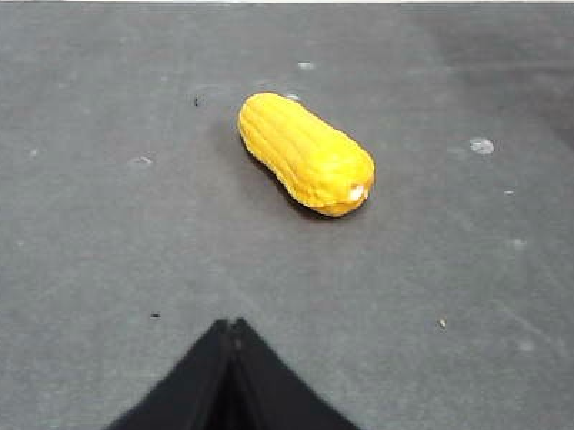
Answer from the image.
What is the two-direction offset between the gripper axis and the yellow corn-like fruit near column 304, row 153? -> Right by 4.2 cm, then down by 2.8 cm.
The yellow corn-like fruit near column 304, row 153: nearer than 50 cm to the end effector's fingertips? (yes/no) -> Yes.
